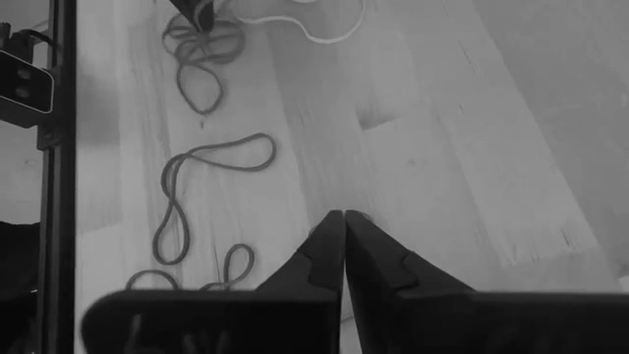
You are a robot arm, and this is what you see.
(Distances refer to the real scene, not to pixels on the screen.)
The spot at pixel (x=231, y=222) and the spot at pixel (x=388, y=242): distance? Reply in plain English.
Looks like 15.0 cm.

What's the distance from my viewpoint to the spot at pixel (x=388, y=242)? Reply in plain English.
Looks like 8.1 cm.

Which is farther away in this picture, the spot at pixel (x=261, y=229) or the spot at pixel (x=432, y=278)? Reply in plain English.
It would be the spot at pixel (x=261, y=229).

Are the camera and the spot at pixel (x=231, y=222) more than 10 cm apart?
Yes

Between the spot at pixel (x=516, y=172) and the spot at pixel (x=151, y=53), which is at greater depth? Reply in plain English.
The spot at pixel (x=151, y=53), it's more distant.

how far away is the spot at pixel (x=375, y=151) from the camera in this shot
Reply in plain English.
Approximately 19.8 cm.

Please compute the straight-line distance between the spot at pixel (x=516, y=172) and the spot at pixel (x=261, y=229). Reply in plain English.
Straight line: 15.2 cm.

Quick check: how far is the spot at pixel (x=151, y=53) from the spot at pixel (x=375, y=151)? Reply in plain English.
Straight line: 21.2 cm.

